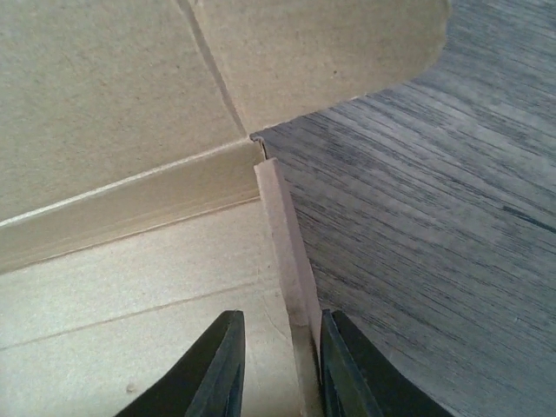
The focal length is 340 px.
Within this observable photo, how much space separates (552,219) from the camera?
12.6 centimetres

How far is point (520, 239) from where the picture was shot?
0.127 metres

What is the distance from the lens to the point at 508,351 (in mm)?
124

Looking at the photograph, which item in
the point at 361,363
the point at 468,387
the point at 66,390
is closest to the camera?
the point at 361,363

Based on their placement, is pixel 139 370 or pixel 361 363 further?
pixel 139 370

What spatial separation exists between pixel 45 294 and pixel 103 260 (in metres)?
0.033

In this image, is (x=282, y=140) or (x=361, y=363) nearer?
(x=361, y=363)

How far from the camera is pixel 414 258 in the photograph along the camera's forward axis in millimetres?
132

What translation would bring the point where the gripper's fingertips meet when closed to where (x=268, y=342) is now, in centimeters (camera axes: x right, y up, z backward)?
(-0.5, -1.9, -4.0)

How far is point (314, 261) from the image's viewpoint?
0.455ft

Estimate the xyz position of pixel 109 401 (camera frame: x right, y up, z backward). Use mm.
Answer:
(-72, -83, -144)

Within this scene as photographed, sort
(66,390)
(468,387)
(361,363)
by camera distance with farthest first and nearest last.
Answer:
1. (66,390)
2. (468,387)
3. (361,363)

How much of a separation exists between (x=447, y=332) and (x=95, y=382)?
0.484 feet

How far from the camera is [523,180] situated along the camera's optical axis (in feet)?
0.422

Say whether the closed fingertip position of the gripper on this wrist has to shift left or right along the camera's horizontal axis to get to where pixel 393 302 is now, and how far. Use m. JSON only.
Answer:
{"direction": "right", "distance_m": 0.044}

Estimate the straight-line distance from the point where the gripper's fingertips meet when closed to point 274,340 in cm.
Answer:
4.4

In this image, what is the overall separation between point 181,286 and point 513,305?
130 millimetres

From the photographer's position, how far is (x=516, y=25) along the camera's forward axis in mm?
135

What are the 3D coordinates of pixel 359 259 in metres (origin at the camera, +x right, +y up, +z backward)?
(0.033, -0.020, -0.136)

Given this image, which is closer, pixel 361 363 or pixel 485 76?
pixel 361 363

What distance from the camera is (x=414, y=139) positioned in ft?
0.449

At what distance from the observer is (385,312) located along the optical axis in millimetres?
132

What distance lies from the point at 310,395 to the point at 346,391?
0.018 meters

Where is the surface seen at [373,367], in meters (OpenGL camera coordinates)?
(0.018, -0.030, -0.063)

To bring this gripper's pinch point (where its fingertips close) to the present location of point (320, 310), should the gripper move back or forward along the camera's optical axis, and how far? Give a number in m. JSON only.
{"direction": "forward", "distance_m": 0.041}

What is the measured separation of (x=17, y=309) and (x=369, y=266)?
0.523ft

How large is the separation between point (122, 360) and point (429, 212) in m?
0.142
